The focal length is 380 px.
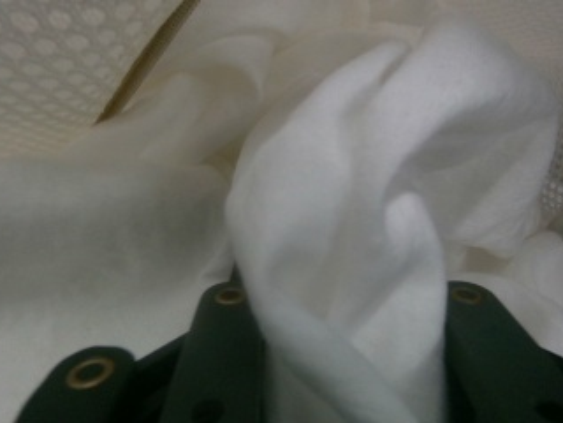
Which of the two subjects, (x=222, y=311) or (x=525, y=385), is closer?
(x=525, y=385)

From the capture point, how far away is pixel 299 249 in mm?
76

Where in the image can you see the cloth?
[375, 175]

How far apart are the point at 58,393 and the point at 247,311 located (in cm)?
3.3

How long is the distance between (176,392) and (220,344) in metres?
0.012

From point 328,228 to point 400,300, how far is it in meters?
0.020

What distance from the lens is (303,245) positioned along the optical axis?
0.251 ft

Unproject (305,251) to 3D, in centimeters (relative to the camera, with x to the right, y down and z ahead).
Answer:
(0.5, 0.8, 7.7)

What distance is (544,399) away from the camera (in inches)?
1.98

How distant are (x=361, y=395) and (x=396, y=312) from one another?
0.055ft

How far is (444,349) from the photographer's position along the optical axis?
69 mm

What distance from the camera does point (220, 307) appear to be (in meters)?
0.076

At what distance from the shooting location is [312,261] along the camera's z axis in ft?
0.252

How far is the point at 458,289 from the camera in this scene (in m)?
0.079

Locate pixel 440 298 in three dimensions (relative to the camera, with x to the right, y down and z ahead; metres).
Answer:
(0.031, 0.017, 0.073)

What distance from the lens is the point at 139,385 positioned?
6.4cm
